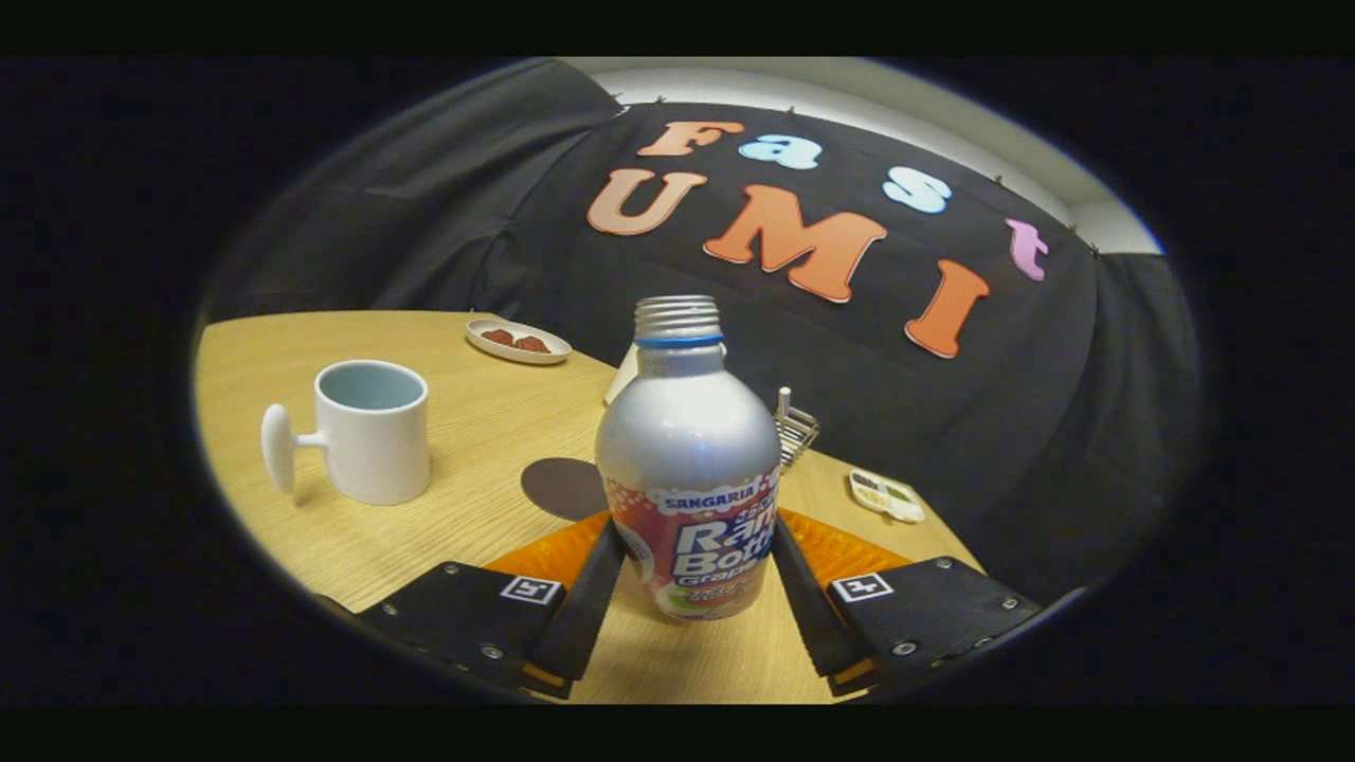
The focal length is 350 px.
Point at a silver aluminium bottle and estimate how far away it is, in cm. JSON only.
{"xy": [688, 445], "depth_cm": 9.4}
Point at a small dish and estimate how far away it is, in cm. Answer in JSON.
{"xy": [887, 495], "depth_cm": 54.9}
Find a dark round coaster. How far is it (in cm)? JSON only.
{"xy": [561, 487], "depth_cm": 27.8}
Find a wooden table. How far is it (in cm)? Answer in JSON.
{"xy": [476, 413], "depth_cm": 32.5}
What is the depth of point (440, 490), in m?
0.198
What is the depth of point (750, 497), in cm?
10.2
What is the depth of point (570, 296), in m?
0.888
